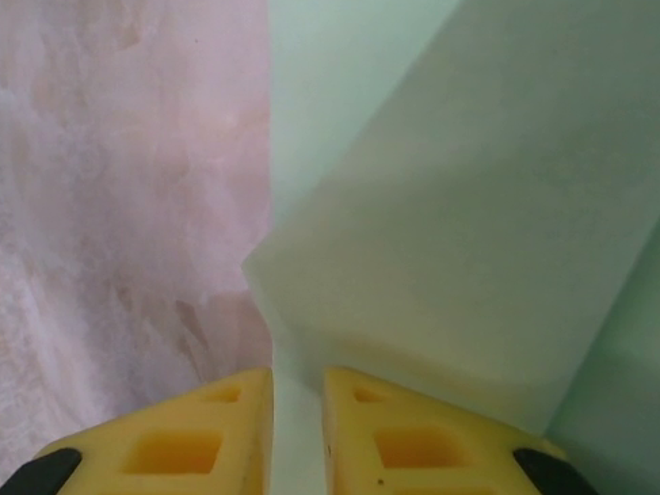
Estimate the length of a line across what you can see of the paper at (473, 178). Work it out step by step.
Actual size ≈ 3.8 cm
Endpoints: (371, 122), (631, 265)
Apparent size = √((631 - 371)² + (265 - 122)²) = 297 px
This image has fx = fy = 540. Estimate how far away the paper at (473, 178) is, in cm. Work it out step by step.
Distance from the camera = focal length · actual size / apparent size = 540 · 3.8 / 297 = 6.9 cm
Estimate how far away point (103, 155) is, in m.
0.151
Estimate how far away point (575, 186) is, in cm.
6.0
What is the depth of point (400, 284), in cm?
8.1
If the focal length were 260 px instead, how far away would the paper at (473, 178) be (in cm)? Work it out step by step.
Distance from the camera = focal length · actual size / apparent size = 260 · 3.8 / 297 = 3.3 cm
